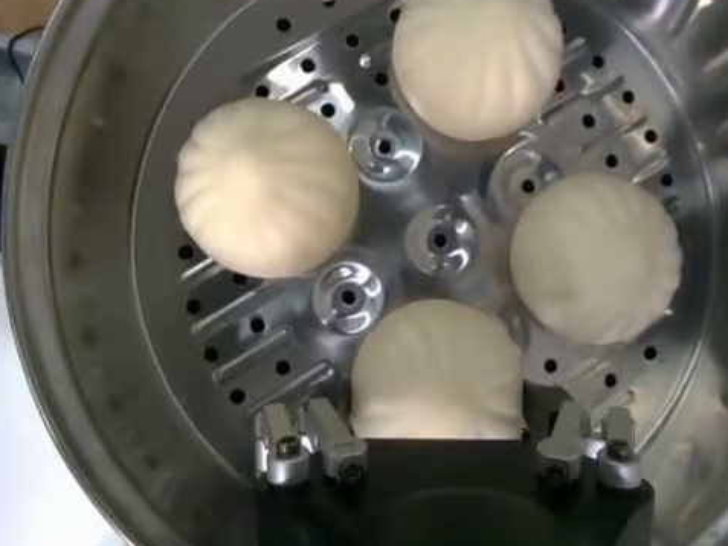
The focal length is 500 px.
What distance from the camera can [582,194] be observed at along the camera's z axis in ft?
0.661

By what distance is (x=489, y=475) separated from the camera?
0.477ft

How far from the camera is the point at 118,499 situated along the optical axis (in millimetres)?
169

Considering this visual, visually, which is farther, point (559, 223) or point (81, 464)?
point (559, 223)

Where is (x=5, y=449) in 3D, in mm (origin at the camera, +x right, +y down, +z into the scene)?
(-258, 127, 386)

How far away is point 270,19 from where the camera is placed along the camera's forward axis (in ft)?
0.786

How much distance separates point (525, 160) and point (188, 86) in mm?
162

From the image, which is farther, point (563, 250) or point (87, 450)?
point (563, 250)

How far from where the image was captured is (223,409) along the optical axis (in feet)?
0.778

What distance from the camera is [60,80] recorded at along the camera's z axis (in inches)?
6.90

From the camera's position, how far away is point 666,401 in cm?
23.1

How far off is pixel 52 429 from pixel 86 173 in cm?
9.4

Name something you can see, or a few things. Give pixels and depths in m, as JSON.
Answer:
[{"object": "steamer", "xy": [103, 342], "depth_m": 0.205}]

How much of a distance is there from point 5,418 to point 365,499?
363 mm

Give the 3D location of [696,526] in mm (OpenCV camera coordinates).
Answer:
(122, 94, 171)

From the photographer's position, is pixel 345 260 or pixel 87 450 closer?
pixel 87 450

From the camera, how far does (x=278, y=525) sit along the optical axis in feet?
0.417

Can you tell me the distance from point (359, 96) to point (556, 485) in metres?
0.184
